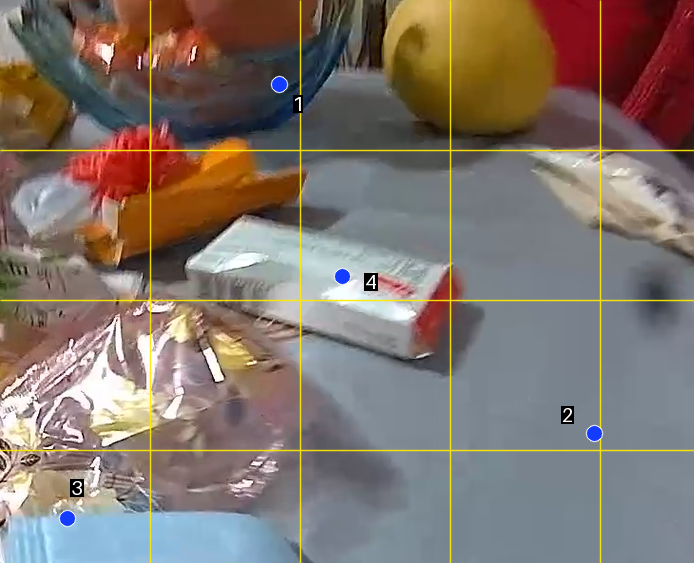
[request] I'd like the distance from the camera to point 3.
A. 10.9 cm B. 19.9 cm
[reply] A. 10.9 cm
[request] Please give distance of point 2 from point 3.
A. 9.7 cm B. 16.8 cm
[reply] B. 16.8 cm
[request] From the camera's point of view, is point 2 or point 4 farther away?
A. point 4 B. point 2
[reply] A. point 4
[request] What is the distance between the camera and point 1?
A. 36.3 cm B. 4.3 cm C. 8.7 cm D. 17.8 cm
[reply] A. 36.3 cm
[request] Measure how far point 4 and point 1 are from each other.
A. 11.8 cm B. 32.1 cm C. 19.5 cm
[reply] C. 19.5 cm
